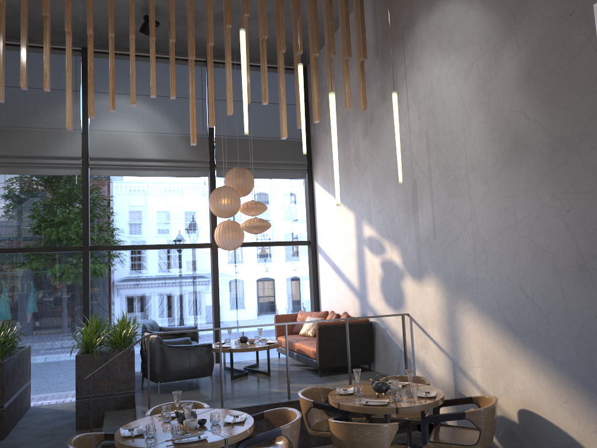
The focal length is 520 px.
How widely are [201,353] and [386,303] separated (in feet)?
8.29

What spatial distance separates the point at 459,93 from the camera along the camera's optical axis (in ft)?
17.8

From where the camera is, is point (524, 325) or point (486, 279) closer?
point (524, 325)

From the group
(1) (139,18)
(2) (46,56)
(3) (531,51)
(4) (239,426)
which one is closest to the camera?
(4) (239,426)

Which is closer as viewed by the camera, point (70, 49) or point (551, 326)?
point (551, 326)

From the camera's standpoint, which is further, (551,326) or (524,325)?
(524,325)

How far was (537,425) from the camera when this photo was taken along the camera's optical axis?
4.45 m

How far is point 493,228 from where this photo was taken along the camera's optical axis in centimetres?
494

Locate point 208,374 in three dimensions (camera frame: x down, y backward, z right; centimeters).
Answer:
(194, -666, -116)

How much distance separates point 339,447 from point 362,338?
3157 mm

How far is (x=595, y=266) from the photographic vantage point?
387 cm

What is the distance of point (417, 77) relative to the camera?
20.3ft

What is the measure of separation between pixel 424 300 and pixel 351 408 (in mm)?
1969

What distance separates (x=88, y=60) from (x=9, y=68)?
3.25 m

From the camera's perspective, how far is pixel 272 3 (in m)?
7.54

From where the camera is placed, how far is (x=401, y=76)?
21.4ft

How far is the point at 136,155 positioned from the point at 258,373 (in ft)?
13.5

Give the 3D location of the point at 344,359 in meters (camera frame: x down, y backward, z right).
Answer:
(1.87, -7.12, 0.64)

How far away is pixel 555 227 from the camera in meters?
4.23

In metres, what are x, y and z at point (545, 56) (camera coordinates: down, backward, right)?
(-1.39, -4.30, 2.06)

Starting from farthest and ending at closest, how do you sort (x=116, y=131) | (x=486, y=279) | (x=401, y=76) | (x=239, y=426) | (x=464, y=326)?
(x=116, y=131), (x=401, y=76), (x=464, y=326), (x=486, y=279), (x=239, y=426)

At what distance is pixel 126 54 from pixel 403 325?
645 cm

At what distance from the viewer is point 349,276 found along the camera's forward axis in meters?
8.13
